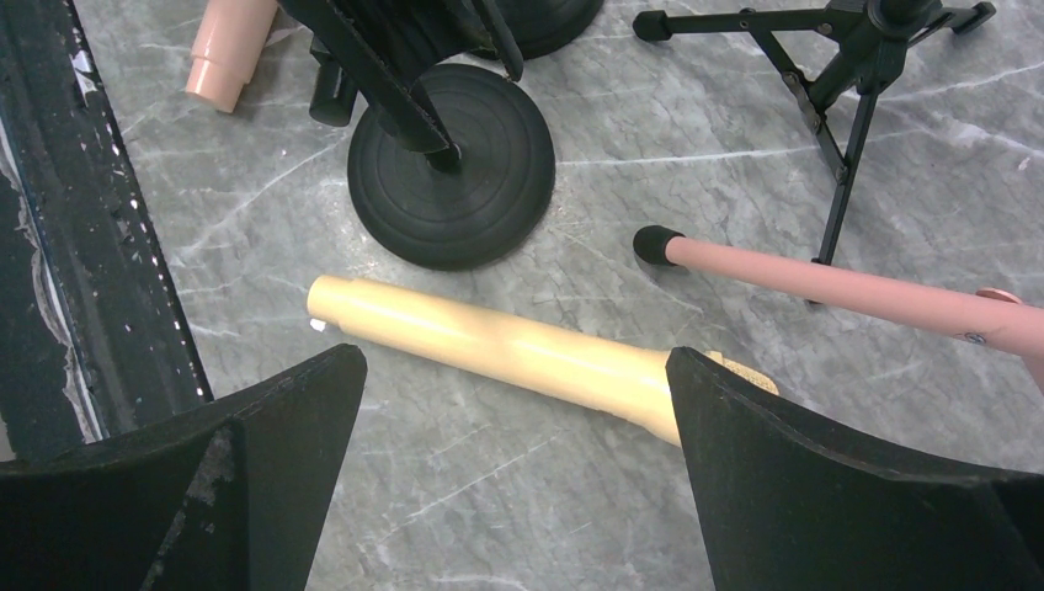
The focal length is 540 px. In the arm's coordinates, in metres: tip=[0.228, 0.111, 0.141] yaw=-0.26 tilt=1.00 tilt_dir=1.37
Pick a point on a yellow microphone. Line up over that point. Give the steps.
Yellow microphone: pixel (493, 346)
Spot straight below the gripper: (541, 361)
Offset right in the image ≈ -0.024 m
Offset up in the image ≈ 0.007 m
Image right, in the arm's axes = (cos(yaw), sin(yaw)) = (cos(-0.26), sin(-0.26)) = (0.966, -0.257)
Image up, in the arm's axes = (-sin(yaw), cos(yaw)) = (0.257, 0.966)
Move = offset right × image right + offset up × image up = -0.024 × (0.966, -0.257) + 0.007 × (0.257, 0.966) = (-0.021, 0.013) m
Target = tip + move = (0.228, 0.111) + (-0.021, 0.013) = (0.207, 0.124) m
Distance to move = √((-0.021)² + 0.013²) = 0.025 m
Already lined up (within 0.02 m)? 0.025 ≥ 0.02, so no
